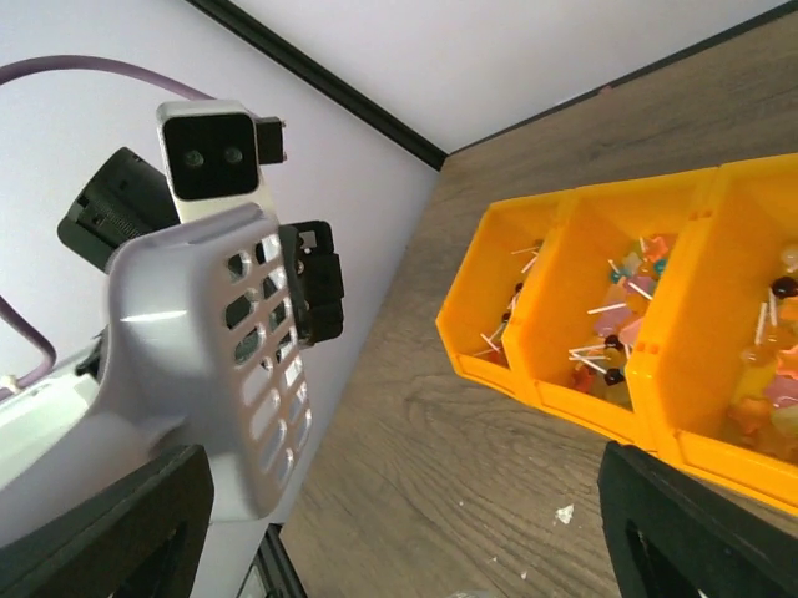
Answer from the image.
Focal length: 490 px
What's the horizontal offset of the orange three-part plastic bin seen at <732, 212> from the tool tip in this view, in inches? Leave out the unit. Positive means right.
7.7
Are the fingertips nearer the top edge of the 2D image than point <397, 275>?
no
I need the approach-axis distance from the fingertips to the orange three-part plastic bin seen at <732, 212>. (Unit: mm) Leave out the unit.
213
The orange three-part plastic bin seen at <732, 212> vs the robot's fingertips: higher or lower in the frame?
higher
